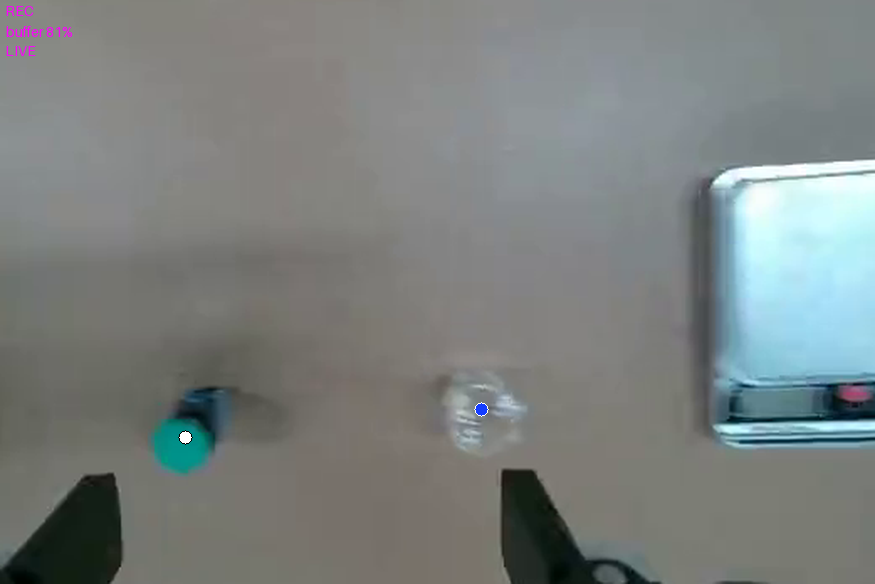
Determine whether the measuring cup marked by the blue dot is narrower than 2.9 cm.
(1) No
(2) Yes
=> 1
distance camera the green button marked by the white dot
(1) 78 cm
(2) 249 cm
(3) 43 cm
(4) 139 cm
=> 3
